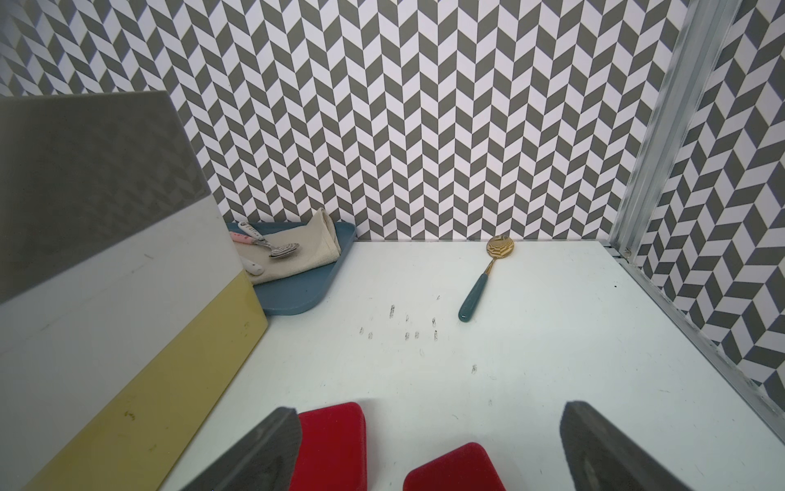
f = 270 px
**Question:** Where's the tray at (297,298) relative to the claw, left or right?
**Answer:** Left.

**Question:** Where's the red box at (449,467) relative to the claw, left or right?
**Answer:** Right.

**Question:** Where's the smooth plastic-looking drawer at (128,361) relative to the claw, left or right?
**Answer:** Left.

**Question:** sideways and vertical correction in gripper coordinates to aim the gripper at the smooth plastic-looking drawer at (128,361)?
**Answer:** 0.172 m to the left, 0.037 m down.

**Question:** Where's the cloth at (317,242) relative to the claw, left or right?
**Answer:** Left.

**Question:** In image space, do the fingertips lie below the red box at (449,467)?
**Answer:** No.

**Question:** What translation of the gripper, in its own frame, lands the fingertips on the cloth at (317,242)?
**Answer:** 0.149 m to the left, 0.084 m down, 0.327 m forward.

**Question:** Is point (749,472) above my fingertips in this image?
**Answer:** No.

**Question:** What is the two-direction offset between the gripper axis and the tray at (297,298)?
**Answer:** 0.148 m to the left, 0.112 m down.

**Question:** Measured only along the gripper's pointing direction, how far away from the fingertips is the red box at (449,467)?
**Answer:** 0.039 m.

